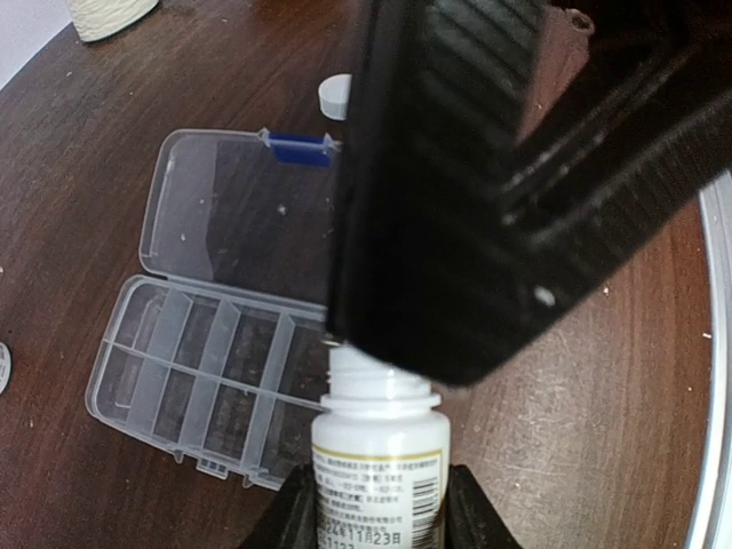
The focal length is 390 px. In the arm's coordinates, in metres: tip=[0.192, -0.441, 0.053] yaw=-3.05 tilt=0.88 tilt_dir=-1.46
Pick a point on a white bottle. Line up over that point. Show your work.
White bottle: at (380, 437)
Where the gripper would land: (380, 485)
Error right in the image ~ 0.000 m
Error up in the image ~ 0.012 m
Image right, in the arm's axes = (cos(yaw), sin(yaw)) = (cos(-3.05), sin(-3.05)) = (-0.996, -0.091)
Image up, in the arm's axes = (-sin(yaw), cos(yaw)) = (0.091, -0.996)
Move = error right * image right + error up * image up = 0.000 * (-0.996, -0.091) + 0.012 * (0.091, -0.996) = (0.001, -0.012) m
Target = tip + move = (0.192, -0.441) + (0.001, -0.012) = (0.193, -0.453) m
Length of the move = sqrt(0.001**2 + (-0.012)**2) = 0.012 m
Lined up before moving (within 0.02 m)? 0.012 < 0.02, so yes
